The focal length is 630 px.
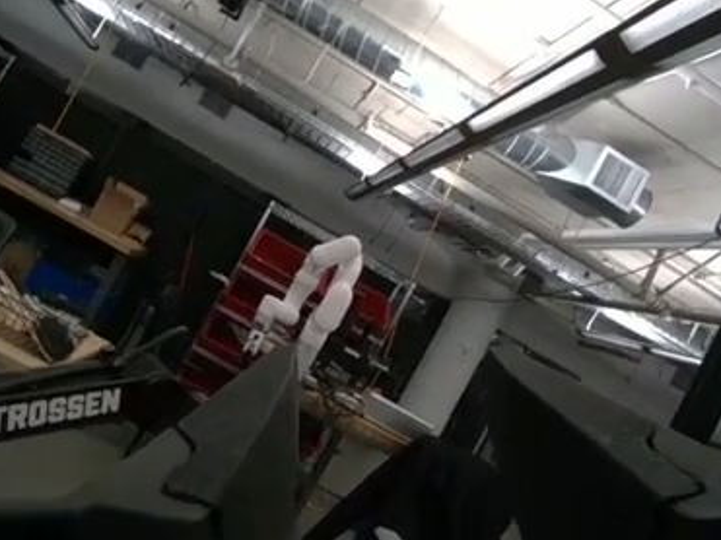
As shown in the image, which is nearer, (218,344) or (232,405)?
(232,405)

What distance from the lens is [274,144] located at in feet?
17.13

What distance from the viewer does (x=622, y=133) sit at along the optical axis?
3.91m

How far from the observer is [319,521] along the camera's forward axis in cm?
250.4

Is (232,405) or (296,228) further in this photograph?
(296,228)

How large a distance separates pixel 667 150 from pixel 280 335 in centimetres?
271.1

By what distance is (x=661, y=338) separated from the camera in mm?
5618

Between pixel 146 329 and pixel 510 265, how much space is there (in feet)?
10.82

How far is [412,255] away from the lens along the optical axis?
5.58 metres

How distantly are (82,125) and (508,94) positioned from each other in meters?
3.43

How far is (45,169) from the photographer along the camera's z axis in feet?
15.12

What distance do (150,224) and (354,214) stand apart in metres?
1.68

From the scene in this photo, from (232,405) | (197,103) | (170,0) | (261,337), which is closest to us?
(232,405)

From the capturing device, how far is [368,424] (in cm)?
258.7

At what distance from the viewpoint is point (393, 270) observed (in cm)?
551.3

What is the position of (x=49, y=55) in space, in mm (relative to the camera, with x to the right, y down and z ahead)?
(-2374, -1638, 4694)

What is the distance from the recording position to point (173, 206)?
189.91 inches

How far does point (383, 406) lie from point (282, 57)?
3133mm

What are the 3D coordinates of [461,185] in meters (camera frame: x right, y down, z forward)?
(0.830, -0.699, 5.262)

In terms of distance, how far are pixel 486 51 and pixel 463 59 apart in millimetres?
196

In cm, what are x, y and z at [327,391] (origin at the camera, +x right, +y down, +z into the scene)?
(-14.0, 50.6, 261.8)

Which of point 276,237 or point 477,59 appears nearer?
point 477,59

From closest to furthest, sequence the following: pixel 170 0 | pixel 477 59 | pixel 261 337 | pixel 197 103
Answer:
pixel 261 337 < pixel 477 59 < pixel 170 0 < pixel 197 103
